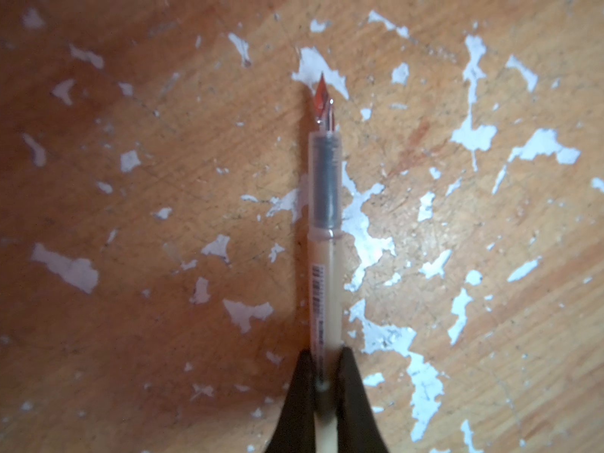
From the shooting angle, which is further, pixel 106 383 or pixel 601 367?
pixel 601 367

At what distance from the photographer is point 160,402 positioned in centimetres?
9.8

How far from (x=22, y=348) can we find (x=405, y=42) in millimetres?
154

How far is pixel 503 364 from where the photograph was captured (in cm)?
10.9

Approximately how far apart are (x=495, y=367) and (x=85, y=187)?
0.169 metres

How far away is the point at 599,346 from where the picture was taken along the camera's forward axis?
0.370 ft

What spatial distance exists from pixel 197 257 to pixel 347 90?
0.234 feet

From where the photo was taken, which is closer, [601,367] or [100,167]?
[100,167]

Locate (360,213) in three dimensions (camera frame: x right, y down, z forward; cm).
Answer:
(2.1, -0.5, 9.0)

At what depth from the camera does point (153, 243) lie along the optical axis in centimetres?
8.6

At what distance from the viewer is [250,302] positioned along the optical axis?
9.3 cm

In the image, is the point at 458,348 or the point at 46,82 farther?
the point at 458,348

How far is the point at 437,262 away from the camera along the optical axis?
0.096m

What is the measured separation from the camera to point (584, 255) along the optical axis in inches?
4.01

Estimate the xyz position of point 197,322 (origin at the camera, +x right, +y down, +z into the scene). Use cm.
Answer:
(-3.6, 3.1, 9.3)

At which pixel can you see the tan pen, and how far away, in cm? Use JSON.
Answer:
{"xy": [325, 275], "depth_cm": 8.2}

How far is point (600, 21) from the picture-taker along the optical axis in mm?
82
